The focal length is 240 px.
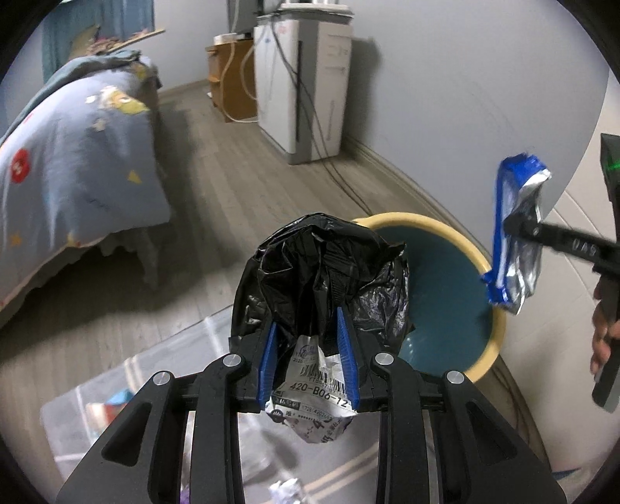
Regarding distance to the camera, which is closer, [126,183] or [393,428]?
[393,428]

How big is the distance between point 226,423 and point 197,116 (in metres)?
1.763

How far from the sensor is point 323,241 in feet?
0.447

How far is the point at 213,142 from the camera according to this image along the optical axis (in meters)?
1.020

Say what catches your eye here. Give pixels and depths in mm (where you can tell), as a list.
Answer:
- clear plastic box (252, 457)
- white appliance (306, 85): 647 mm
- blue patterned quilt (78, 155)
- bin (438, 295): 394 mm
- white shipping label (314, 391)
- wooden cabinet (229, 74): 952 mm

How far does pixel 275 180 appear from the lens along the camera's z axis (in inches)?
32.31

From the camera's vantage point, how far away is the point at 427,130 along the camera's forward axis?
591mm

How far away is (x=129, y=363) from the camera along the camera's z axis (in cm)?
21.2

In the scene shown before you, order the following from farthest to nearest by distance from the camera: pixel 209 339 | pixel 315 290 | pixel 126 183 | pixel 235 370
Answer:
pixel 126 183 > pixel 209 339 > pixel 315 290 > pixel 235 370

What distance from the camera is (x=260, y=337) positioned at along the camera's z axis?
0.092m

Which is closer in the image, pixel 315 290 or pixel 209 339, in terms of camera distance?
pixel 315 290

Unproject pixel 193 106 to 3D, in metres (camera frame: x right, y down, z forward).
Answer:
(-0.953, -1.214, 1.486)

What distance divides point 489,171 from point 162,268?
92.2 centimetres

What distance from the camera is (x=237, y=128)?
1.129 m

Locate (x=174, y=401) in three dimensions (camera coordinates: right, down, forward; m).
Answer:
(-0.044, 0.047, 0.057)

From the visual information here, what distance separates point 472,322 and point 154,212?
2.083 ft

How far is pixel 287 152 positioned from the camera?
868mm

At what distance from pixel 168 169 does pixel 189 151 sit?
16.1cm
